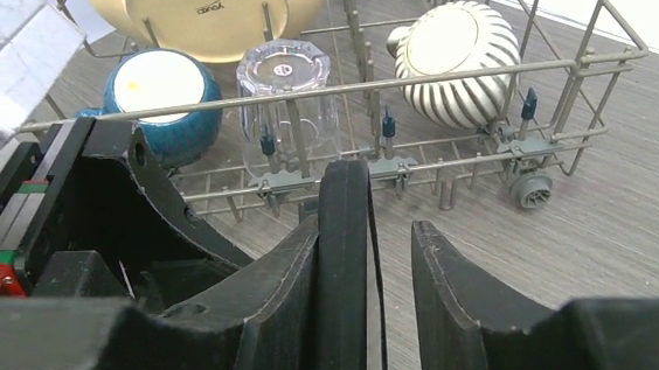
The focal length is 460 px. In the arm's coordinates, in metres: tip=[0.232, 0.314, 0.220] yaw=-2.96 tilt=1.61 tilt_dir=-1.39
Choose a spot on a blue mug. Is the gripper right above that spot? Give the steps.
Blue mug: at (159, 78)
Going straight down, the gripper lands at: (367, 233)
Error right in the image ≈ -0.158 m
Error up in the image ≈ 0.187 m
Image right, in the arm's axes = (cos(yaw), sin(yaw)) = (cos(-2.96), sin(-2.96)) = (-0.984, -0.181)
Image up, in the arm's axes = (-sin(yaw), cos(yaw)) = (0.181, -0.984)
Move = error right × image right + error up × image up = -0.158 × (-0.984, -0.181) + 0.187 × (0.181, -0.984) = (0.189, -0.155) m
Goal = tip + move = (0.232, 0.314) + (0.189, -0.155) = (0.421, 0.159) m
Length of the move = √(0.189² + (-0.155)²) = 0.244 m
Lined up (within 0.02 m)? 0.244 ≥ 0.02, so no
